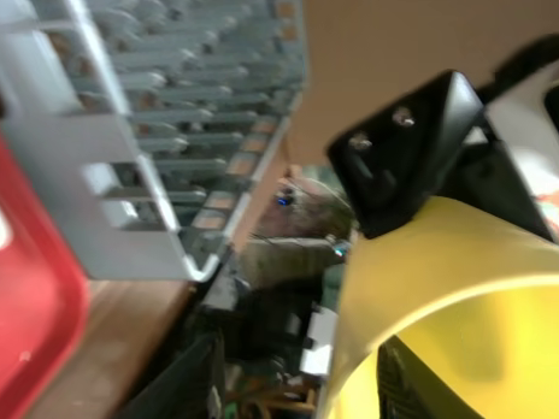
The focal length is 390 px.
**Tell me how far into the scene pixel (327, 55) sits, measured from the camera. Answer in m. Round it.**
Its depth is about 0.79 meters.

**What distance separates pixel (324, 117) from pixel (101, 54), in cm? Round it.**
~69 centimeters

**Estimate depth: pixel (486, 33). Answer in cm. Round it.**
Roughly 72 centimeters from the viewpoint.

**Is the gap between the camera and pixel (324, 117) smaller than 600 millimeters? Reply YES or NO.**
NO.

